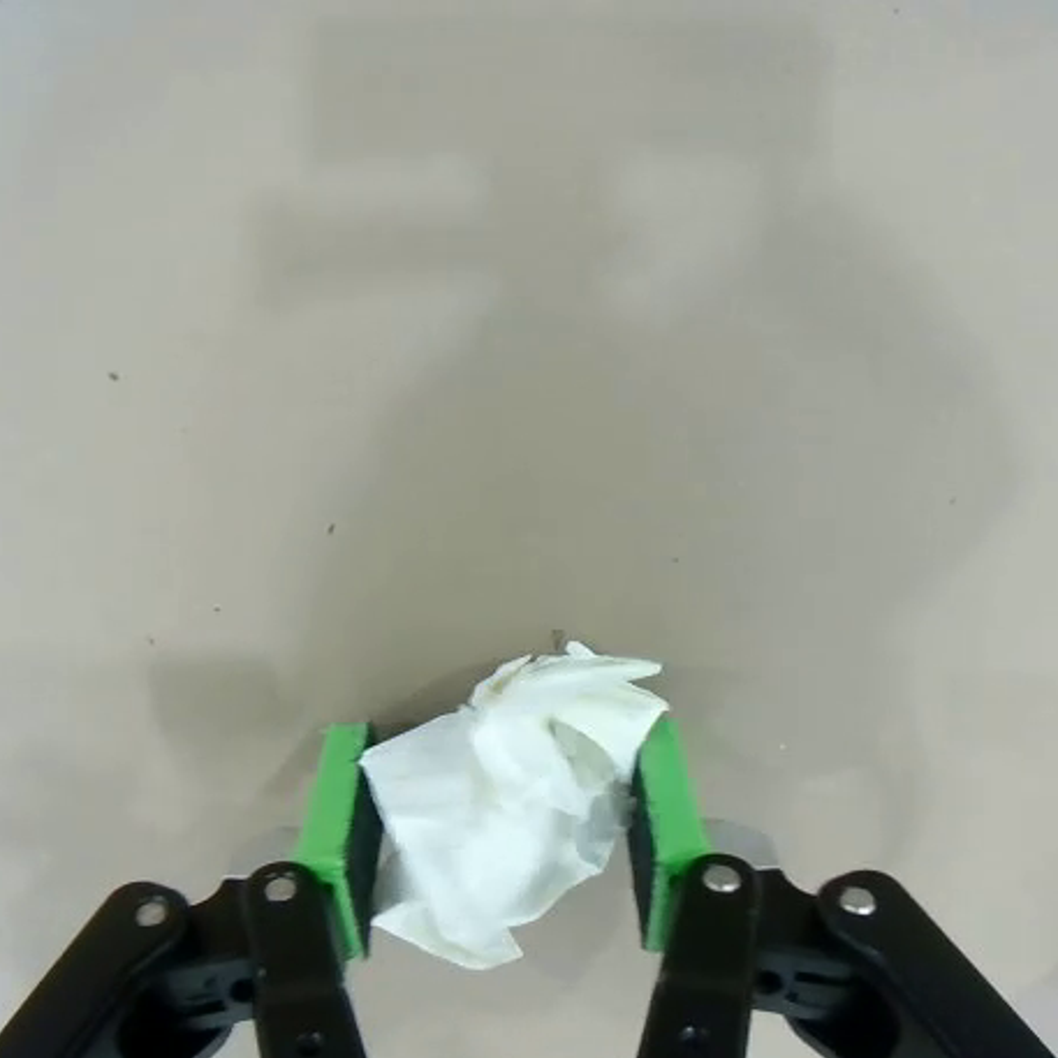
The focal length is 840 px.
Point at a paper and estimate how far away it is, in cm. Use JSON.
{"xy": [501, 797], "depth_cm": 12.6}
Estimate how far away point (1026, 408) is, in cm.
13.1
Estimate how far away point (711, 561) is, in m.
0.14
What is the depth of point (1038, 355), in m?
0.13
